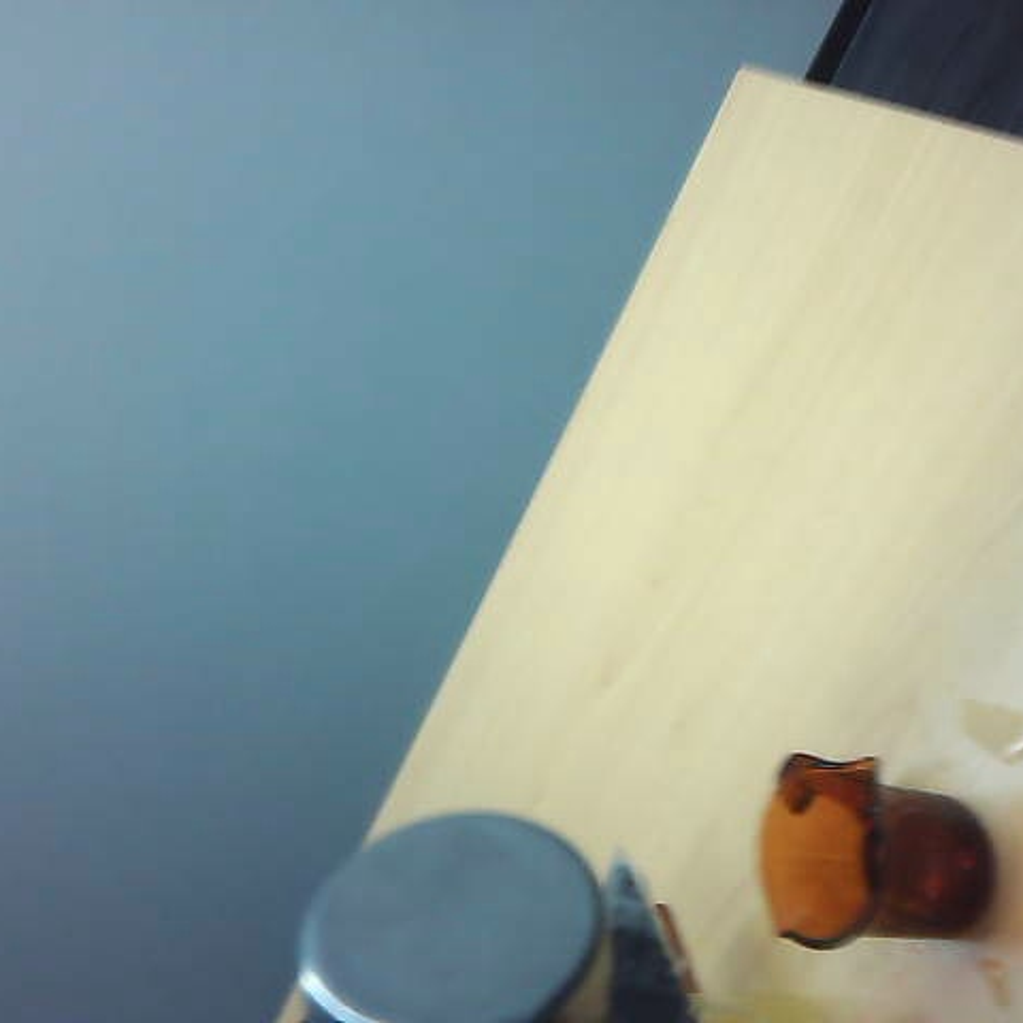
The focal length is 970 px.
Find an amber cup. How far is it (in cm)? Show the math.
Location: (864, 857)
Opposite edges: (761, 850), (992, 850)
Size in pixels = 992 - 761 = 231 px
True size ≈ 7.9 cm
Depth = focal length · true size / size in pixels = 970 · 7.9 / 231 = 33.2 cm
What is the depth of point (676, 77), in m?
1.704
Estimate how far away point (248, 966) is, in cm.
239.3
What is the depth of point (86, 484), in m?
1.621
